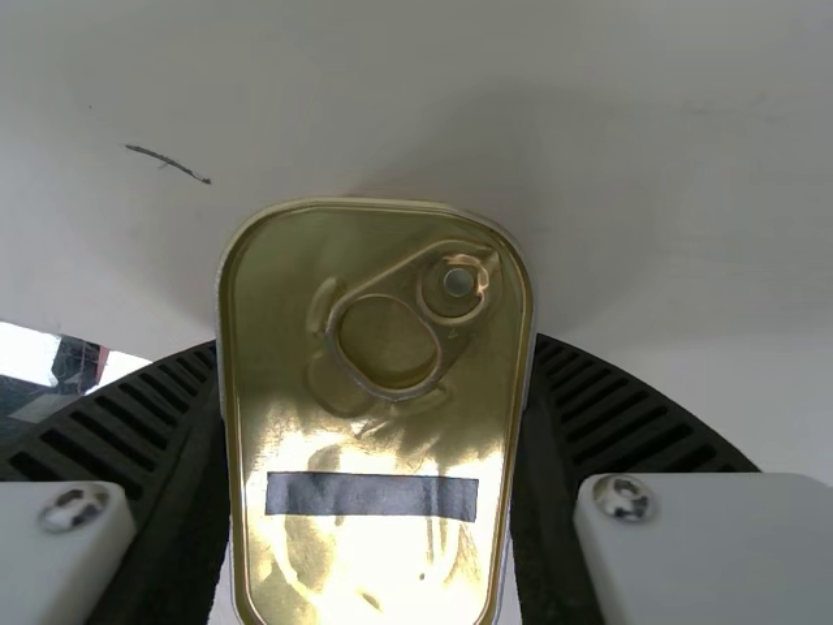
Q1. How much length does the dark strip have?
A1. 3.8 cm.

